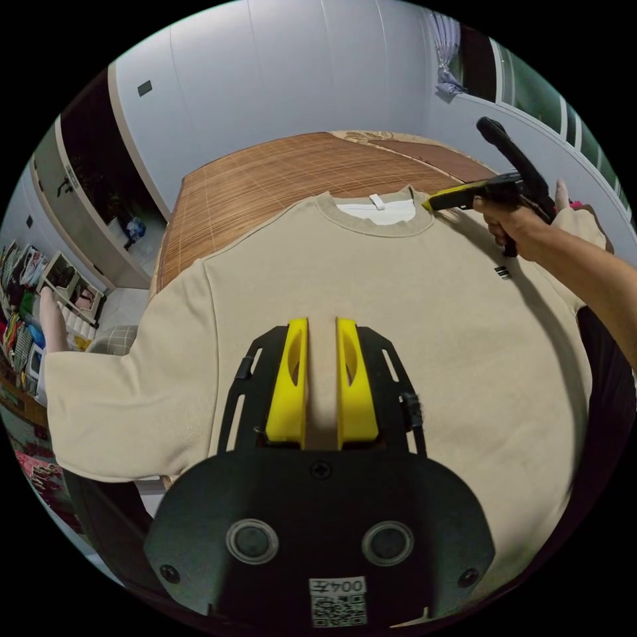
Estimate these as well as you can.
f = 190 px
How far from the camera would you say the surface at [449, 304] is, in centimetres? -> In camera coordinates, the surface at [449, 304] has a depth of 18.8 cm.
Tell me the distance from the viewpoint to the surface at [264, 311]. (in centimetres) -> The picture puts the surface at [264, 311] at a depth of 19.4 cm.
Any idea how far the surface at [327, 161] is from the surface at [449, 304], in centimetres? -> The vector from the surface at [327, 161] to the surface at [449, 304] has a length of 57.0 cm.
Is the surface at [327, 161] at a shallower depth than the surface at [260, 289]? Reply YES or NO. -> NO
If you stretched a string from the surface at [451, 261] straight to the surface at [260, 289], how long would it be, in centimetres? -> Between the surface at [451, 261] and the surface at [260, 289], the distance is 26.0 cm.
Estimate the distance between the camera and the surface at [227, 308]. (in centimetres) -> The surface at [227, 308] lies at roughly 19.6 cm from the camera.
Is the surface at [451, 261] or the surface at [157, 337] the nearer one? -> Comparing the surface at [451, 261] and the surface at [157, 337], the smaller distance from the camera belongs to the surface at [157, 337].
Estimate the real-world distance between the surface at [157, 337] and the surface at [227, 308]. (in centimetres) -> The segment joining the surface at [157, 337] and the surface at [227, 308] has a length of 10.6 cm.
